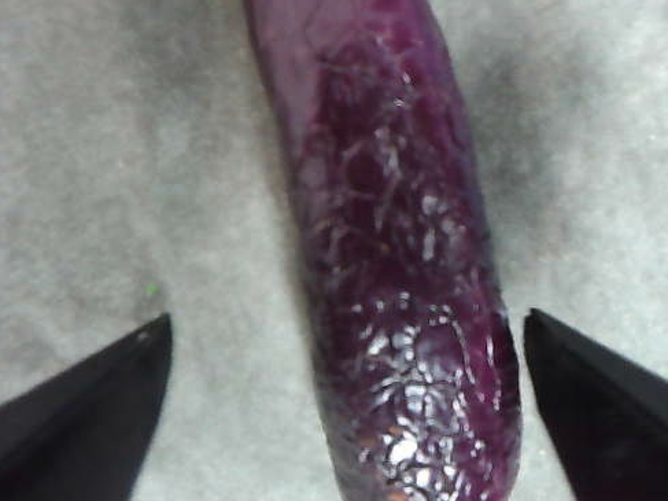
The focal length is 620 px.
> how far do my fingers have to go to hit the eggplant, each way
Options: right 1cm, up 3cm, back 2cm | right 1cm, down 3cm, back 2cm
right 1cm, up 3cm, back 2cm
